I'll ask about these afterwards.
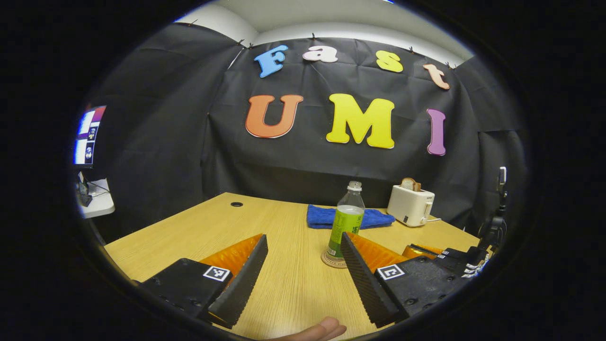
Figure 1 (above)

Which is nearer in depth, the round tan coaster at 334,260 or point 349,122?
the round tan coaster at 334,260
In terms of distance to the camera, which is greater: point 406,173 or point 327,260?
point 406,173
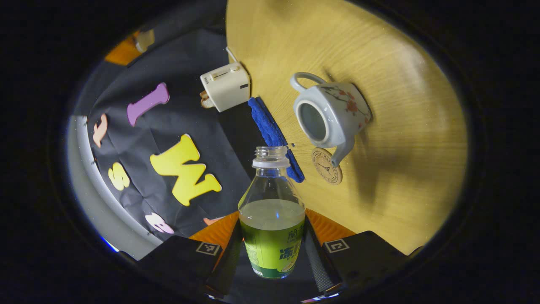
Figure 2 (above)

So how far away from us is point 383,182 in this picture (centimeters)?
11.2 cm
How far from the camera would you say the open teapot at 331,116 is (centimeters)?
7.2 cm
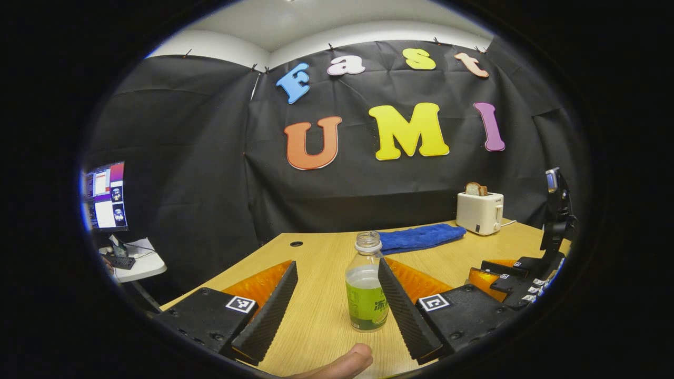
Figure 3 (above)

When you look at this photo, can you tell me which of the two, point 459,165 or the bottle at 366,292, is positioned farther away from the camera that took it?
point 459,165
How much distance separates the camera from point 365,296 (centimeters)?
15.7 cm
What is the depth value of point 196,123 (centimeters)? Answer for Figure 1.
60.4 cm
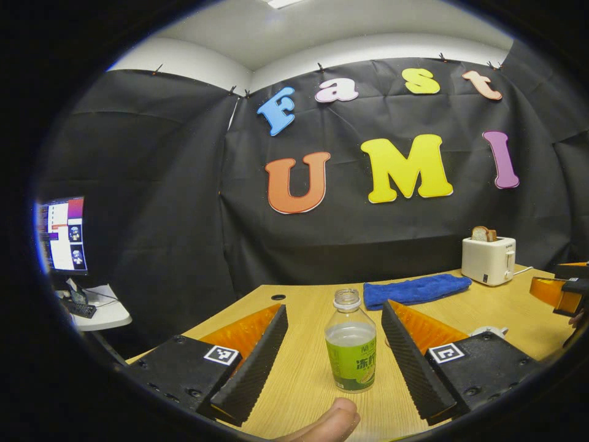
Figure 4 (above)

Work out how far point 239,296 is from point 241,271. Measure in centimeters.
13.8 cm
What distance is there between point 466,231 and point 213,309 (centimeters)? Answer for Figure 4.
106.5 cm
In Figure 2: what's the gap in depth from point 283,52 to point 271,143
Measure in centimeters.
32.9 cm
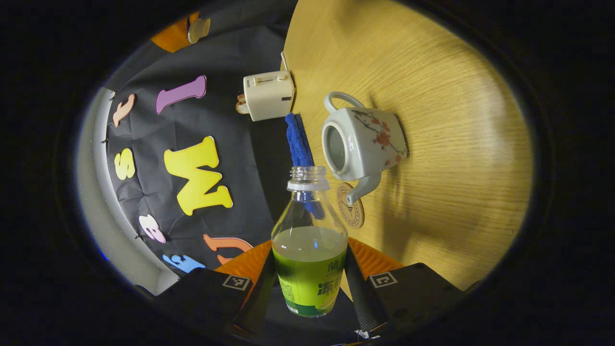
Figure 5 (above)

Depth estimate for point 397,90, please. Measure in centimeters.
8.9 cm
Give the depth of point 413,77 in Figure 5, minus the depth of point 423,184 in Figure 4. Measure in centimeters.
-51.8 cm
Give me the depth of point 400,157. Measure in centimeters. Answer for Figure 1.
61.2 cm
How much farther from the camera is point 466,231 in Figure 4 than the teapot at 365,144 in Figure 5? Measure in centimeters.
42.5 cm
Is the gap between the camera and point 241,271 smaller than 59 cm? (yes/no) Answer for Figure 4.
no
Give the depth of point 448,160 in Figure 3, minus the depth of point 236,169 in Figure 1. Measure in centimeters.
-11.2 cm
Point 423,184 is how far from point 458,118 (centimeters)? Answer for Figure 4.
42.8 cm
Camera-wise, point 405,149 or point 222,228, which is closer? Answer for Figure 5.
point 405,149
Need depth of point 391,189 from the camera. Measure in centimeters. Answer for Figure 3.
65.4 cm
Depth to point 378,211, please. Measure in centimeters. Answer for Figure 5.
16.0 cm
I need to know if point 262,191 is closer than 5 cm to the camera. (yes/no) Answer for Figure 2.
no
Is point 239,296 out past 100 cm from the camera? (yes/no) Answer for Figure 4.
no
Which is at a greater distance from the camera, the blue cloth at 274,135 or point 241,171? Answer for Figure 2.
point 241,171
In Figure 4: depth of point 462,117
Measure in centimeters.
49.8 cm
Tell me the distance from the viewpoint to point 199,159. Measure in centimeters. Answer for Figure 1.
65.6 cm
